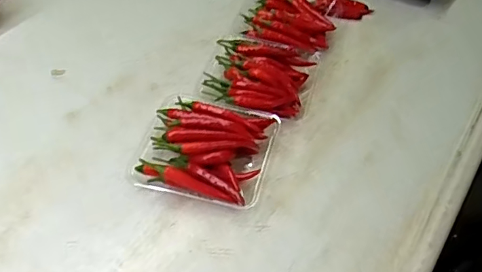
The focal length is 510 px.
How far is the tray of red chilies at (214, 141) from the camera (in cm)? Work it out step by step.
Opposite edges: (146, 137), (266, 163)
Physical size ≈ 12.0 cm
Size in the image = √((266 - 146)² + (163 - 137)²) = 123 px
Distance from the camera = focal length · physical size / size in the image = 510 · 12.0 / 123 = 49.8 cm
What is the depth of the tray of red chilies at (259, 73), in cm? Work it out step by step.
Opposite edges: (209, 63), (311, 90)
Physical size ≈ 11.9 cm
Size in the image = √((311 - 209)² + (90 - 63)²) = 106 px
Distance from the camera = focal length · physical size / size in the image = 510 · 11.9 / 106 = 57.3 cm
